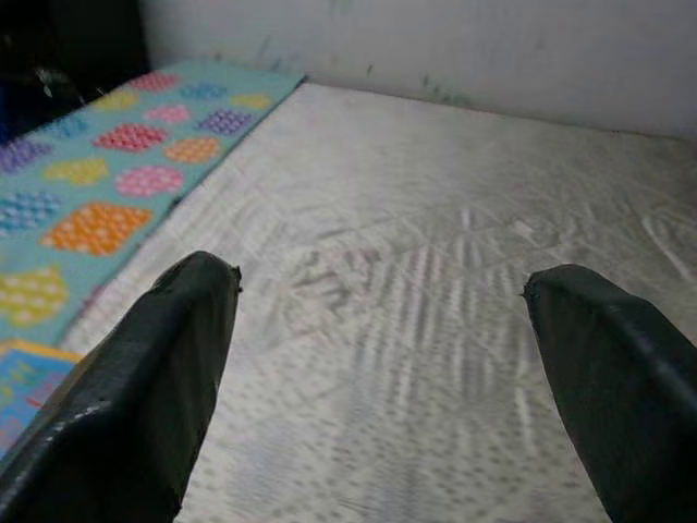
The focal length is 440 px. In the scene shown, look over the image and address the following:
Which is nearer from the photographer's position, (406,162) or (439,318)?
(439,318)

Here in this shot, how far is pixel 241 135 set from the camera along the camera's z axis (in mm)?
1068

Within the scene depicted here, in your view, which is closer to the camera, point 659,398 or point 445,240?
point 659,398

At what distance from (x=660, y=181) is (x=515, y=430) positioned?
87.0 cm

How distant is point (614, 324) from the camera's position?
0.073 metres

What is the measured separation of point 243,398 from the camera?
0.522m

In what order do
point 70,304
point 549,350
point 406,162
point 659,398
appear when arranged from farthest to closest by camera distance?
point 406,162
point 70,304
point 549,350
point 659,398

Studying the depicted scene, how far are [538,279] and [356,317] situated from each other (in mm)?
543

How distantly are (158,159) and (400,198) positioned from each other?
1.703 feet

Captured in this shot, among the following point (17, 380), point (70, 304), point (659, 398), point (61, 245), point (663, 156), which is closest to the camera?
point (659, 398)

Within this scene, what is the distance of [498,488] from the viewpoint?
461 millimetres

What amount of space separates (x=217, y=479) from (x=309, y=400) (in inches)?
5.08

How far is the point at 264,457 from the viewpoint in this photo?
46.9 centimetres

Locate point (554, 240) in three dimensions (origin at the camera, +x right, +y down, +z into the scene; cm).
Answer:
(38.6, -3.2, 83.3)

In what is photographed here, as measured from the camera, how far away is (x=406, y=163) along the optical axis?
102.5 centimetres

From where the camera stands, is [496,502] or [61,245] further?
[61,245]

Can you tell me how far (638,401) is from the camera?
0.066 meters

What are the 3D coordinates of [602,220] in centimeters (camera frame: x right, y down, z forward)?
(51.7, -7.5, 90.5)

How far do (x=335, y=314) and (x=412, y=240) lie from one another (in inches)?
9.18

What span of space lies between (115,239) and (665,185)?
1.181 m

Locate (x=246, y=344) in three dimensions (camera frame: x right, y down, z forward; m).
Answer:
(-0.134, 0.115, 0.583)

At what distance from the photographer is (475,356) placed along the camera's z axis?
596mm

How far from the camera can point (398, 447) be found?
488 millimetres
